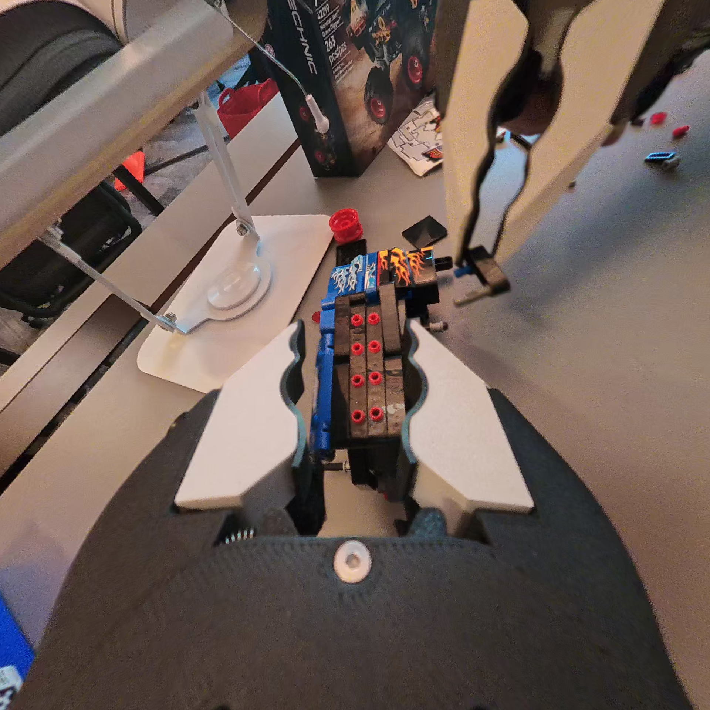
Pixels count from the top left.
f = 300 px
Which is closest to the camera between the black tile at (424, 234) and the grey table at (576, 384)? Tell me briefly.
The grey table is nearer.
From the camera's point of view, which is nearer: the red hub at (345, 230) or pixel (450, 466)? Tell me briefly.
Should be pixel (450, 466).
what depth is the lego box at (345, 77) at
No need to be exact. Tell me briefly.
0.29 m or so.
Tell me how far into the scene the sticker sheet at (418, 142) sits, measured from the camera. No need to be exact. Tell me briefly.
Somewhere near 0.35 m.
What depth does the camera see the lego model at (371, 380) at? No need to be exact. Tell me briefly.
Around 0.13 m.
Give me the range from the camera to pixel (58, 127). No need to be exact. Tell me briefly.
0.14 m.
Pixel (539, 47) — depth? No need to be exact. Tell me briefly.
Around 0.13 m.
